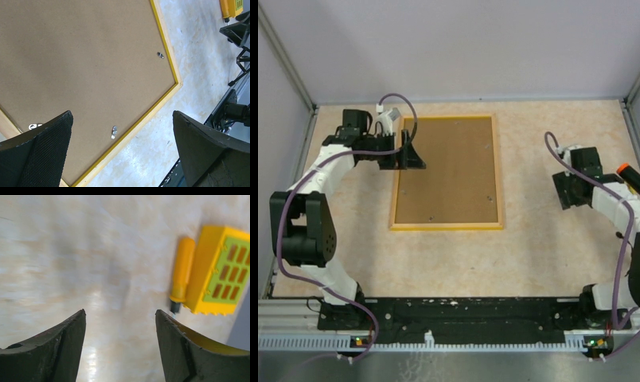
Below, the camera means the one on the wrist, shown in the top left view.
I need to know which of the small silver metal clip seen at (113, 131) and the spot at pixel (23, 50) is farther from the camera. the small silver metal clip seen at (113, 131)
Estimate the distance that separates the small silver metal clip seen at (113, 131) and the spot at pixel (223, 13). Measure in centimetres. around 53.3 cm
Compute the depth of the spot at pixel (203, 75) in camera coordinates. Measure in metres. around 0.511 m
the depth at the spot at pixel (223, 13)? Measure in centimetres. around 54.7 cm
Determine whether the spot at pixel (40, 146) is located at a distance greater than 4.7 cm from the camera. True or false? true
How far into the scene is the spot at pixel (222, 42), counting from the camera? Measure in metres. around 0.569 m
